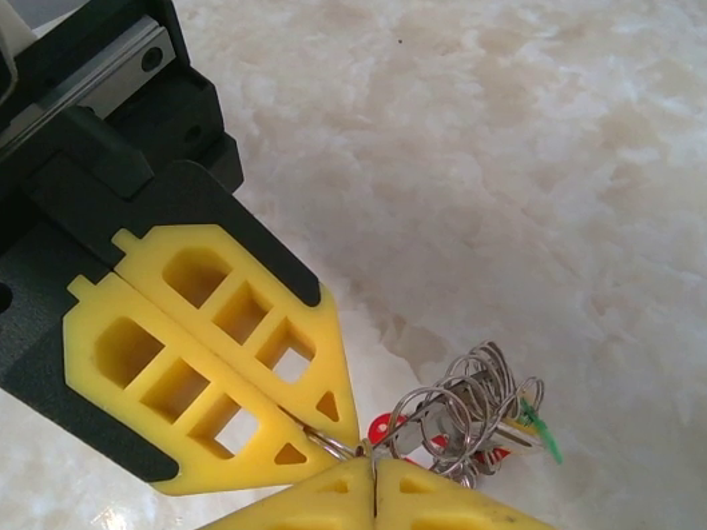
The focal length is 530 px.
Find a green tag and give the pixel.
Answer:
(544, 433)

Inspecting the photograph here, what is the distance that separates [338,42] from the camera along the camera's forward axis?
1.526ft

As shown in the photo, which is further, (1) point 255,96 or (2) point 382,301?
(1) point 255,96

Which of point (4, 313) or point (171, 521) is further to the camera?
point (171, 521)

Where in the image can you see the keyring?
(475,403)

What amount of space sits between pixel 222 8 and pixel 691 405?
1.678 ft

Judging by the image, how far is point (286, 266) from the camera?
0.360 feet

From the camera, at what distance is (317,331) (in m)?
0.11

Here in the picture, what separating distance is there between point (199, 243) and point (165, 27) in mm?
52

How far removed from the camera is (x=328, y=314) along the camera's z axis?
0.11 m

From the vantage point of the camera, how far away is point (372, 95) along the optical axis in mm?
422

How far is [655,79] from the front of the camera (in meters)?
0.39

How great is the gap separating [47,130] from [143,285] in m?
0.03

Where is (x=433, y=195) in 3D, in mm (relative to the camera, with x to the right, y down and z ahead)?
(55, -47, 358)

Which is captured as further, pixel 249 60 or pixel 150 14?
pixel 249 60

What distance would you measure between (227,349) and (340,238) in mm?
251

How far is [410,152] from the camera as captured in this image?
15.07 inches

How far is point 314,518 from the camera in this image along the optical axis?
70 millimetres

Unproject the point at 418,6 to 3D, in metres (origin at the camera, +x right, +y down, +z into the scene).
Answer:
(0.059, -0.232, 0.477)
